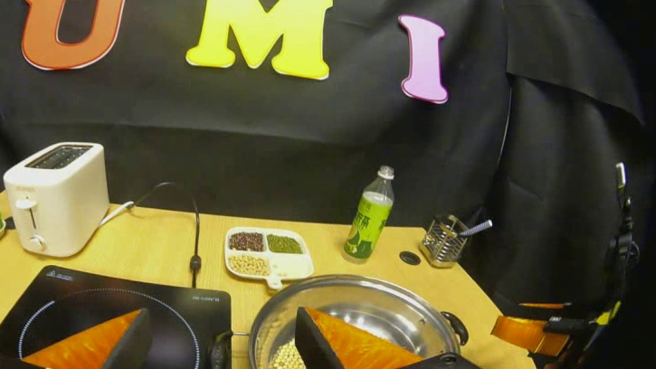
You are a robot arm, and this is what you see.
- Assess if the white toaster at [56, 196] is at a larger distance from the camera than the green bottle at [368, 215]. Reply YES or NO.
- NO
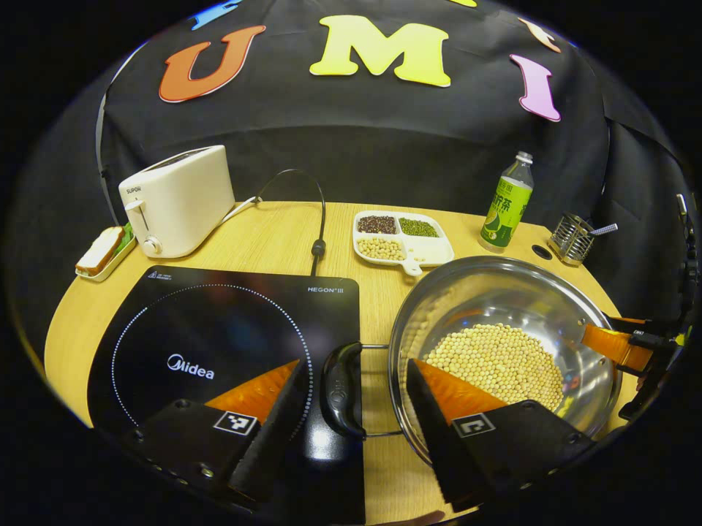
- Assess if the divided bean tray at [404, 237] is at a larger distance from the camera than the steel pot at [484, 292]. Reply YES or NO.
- YES
